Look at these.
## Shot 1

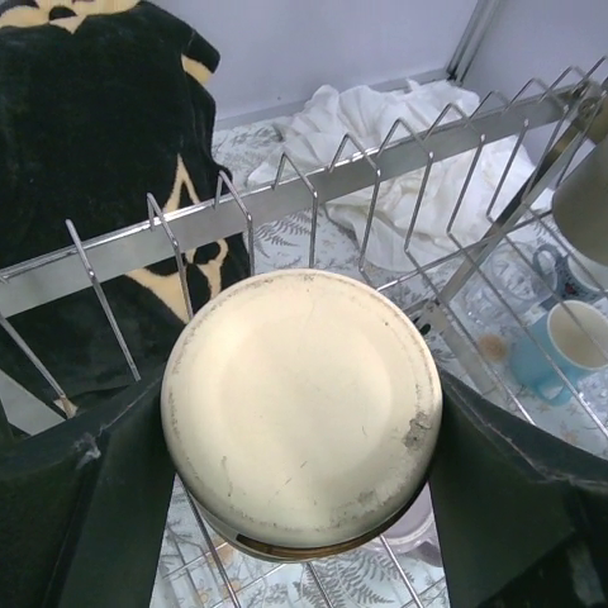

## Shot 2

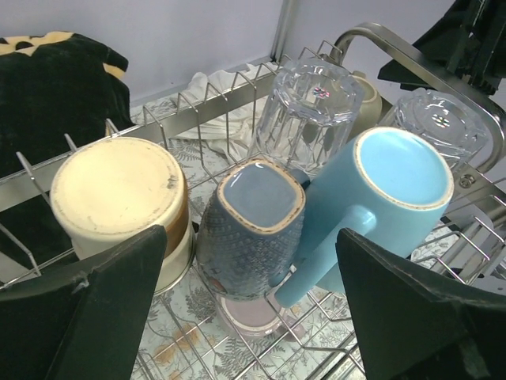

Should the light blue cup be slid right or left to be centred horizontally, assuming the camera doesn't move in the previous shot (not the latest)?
Left
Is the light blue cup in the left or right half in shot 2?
Right
